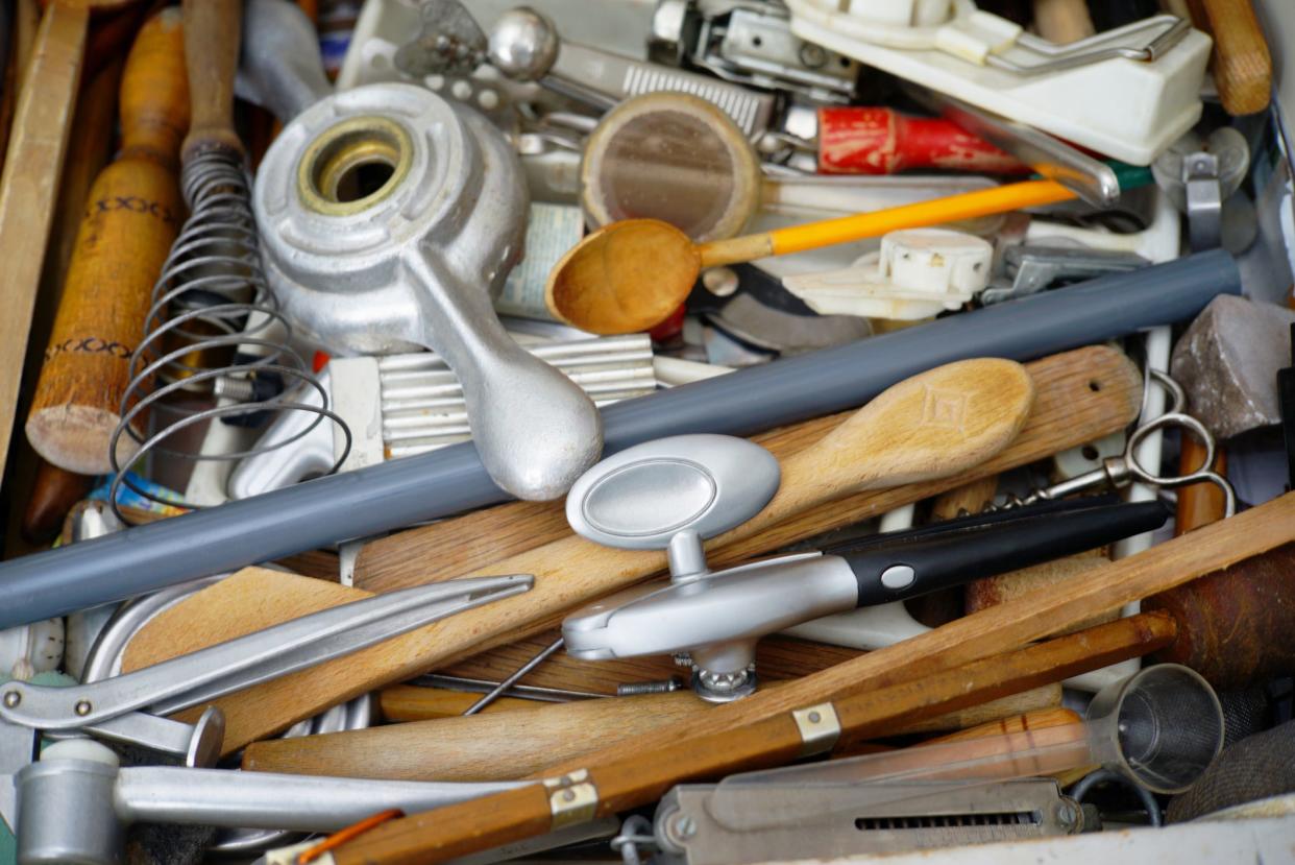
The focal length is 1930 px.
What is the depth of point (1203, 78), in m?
0.68
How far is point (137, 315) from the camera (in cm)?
66.4
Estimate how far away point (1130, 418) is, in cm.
63.0
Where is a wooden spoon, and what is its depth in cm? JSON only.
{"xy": [673, 262], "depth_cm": 66.2}
